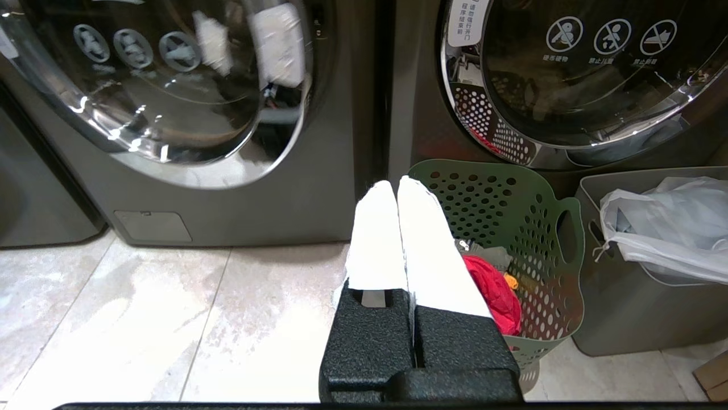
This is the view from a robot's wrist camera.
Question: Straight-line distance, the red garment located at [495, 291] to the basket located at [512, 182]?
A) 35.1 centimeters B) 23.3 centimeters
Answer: B) 23.3 centimeters

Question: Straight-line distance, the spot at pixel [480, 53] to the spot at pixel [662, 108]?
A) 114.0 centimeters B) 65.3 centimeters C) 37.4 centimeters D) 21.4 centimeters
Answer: C) 37.4 centimeters

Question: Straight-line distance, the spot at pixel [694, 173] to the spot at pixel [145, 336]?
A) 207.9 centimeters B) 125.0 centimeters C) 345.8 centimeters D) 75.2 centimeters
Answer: B) 125.0 centimeters

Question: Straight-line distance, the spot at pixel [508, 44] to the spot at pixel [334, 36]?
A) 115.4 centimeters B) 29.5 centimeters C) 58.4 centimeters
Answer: B) 29.5 centimeters

